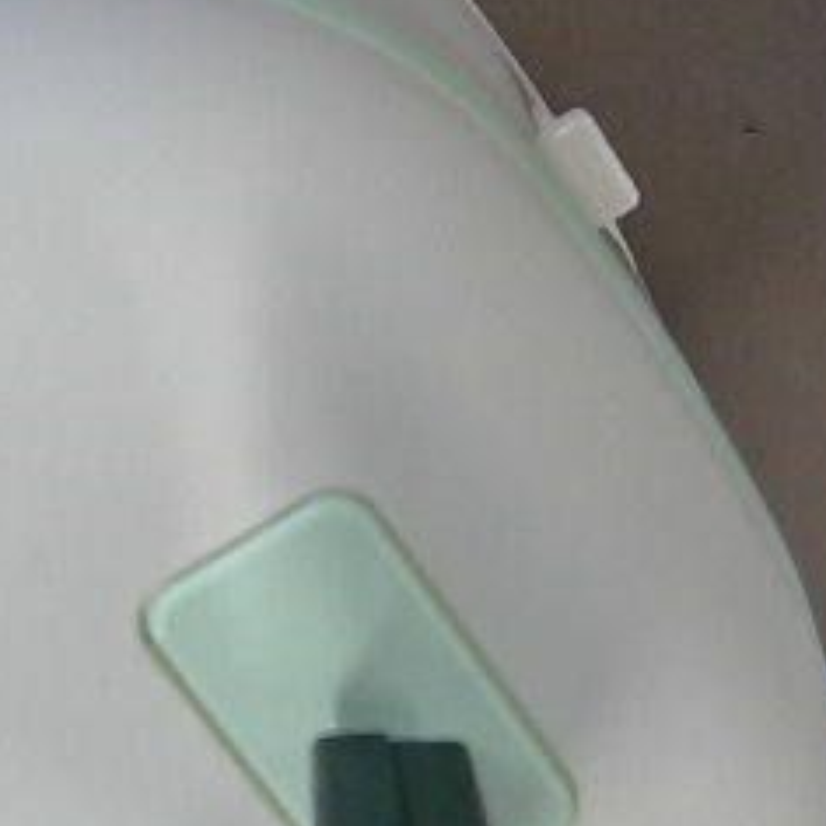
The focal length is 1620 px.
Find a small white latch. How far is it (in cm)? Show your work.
Location: (600, 173)
Opposite edges: (556, 118), (620, 214)
Size in the image = √((620 - 556)² + (214 - 118)²) = 115 px
Real size ≈ 1.8 cm
Distance from the camera = focal length · real size / size in the image = 1620 · 1.8 / 115 = 25.4 cm
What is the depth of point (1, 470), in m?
0.151
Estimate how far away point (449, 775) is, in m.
0.149
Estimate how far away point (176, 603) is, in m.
0.153
